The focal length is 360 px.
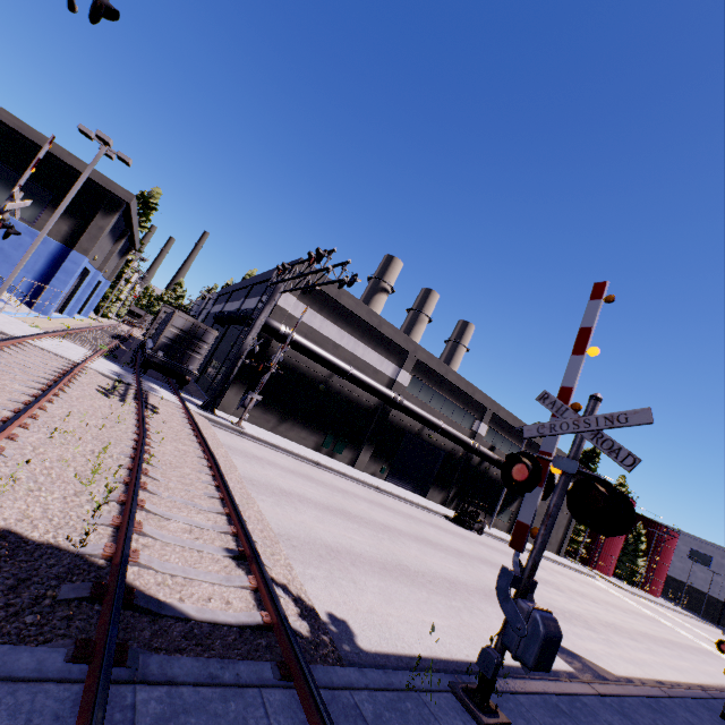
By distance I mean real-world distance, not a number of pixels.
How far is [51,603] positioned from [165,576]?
143 cm

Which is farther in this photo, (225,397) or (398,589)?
(225,397)

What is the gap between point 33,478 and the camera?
18.8 feet

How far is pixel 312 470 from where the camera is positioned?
19359 mm

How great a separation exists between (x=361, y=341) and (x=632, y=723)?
72.2 feet

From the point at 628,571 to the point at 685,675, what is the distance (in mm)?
60165

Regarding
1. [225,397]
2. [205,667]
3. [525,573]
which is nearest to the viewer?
[205,667]

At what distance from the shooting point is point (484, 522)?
27.8 metres

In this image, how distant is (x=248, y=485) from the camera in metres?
11.4

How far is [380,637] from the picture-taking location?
6512mm

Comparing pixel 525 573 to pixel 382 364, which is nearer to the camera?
pixel 525 573

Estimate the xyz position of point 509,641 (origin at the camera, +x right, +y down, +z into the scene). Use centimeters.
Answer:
(212, 404, 524)

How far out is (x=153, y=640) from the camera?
3814mm

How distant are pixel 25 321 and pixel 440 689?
2532 cm

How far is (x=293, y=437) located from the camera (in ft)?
81.5

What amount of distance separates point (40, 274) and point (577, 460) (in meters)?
33.6

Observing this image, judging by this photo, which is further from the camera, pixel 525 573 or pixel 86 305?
pixel 86 305

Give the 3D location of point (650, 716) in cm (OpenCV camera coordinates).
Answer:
(670, 822, 842)

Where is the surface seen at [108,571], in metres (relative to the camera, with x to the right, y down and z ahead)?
(-3.13, 2.57, 4.46)

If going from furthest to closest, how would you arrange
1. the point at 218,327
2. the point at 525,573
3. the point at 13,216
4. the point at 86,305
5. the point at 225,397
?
the point at 86,305 → the point at 218,327 → the point at 13,216 → the point at 225,397 → the point at 525,573

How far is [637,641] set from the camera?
699 inches

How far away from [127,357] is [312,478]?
17844mm

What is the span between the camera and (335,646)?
550 cm
